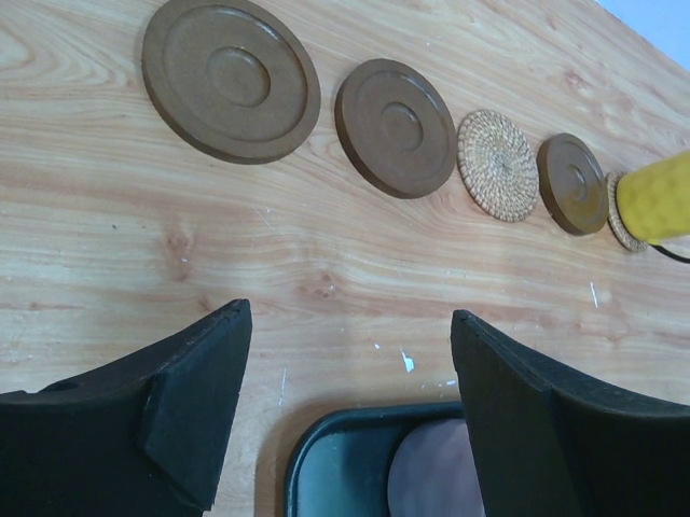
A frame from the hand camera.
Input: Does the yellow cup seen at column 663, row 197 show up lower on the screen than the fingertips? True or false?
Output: false
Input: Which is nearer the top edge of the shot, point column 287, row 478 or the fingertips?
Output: the fingertips
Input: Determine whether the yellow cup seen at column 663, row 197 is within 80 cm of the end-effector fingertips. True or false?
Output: true
